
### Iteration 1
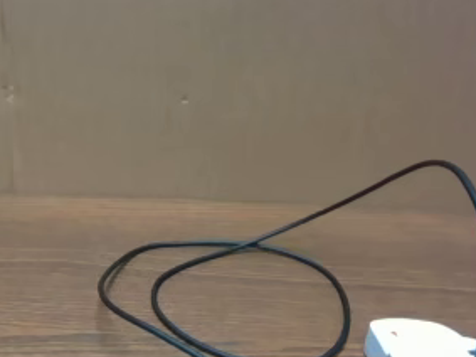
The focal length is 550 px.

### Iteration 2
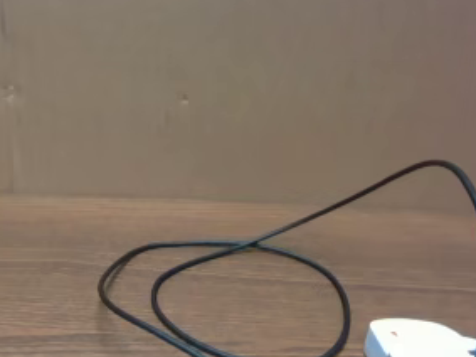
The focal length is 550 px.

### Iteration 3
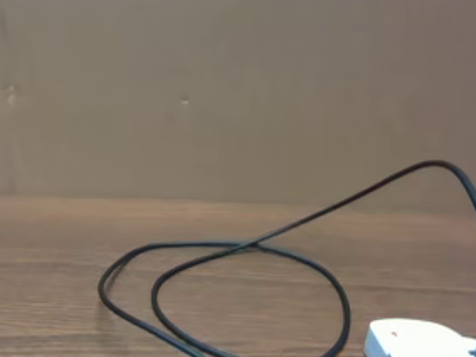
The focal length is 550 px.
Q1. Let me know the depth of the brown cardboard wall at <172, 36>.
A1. About 56.8 cm from the camera.

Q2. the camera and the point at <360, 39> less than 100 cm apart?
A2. Yep.

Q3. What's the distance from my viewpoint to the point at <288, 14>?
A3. It's 57.5 cm away.

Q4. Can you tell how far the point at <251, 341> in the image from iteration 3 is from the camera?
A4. Close to 40.8 cm.

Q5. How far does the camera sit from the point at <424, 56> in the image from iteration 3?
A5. The depth is 60.6 cm.

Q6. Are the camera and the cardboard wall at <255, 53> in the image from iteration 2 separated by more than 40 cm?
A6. Yep.

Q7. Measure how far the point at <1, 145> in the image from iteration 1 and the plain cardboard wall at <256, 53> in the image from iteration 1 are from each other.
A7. I get 29.6 cm.

